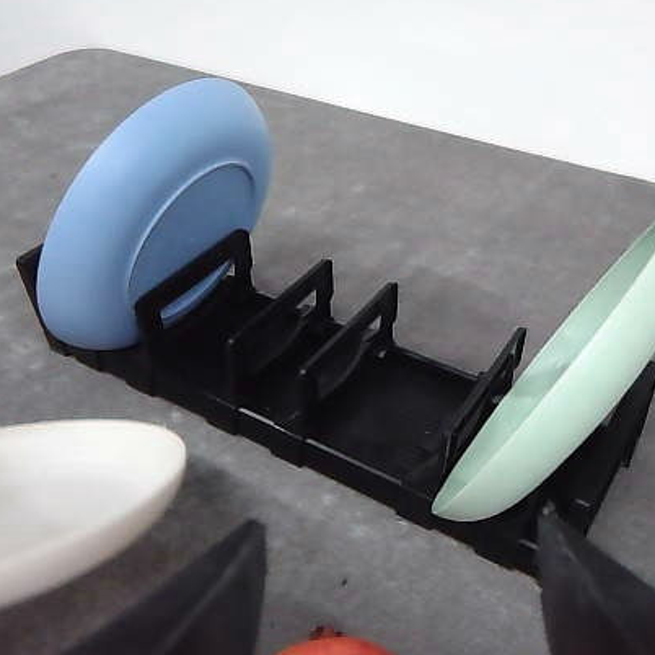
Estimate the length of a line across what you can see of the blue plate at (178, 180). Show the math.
Real size ≈ 17.9 cm
Edge pixels: (42, 315), (256, 108)
Size in the image = √((256 - 42)² + (315 - 108)²) = 298 px
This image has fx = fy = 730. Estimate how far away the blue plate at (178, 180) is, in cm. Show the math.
Depth = focal length × real size / size in the image = 730 × 17.9 / 298 = 43.8 cm
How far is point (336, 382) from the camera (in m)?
0.474
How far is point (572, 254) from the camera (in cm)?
63.4
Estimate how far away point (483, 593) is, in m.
0.396
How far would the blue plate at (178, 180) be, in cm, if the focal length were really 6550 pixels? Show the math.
Depth = focal length × real size / size in the image = 6550 × 17.9 / 298 = 393.4 cm
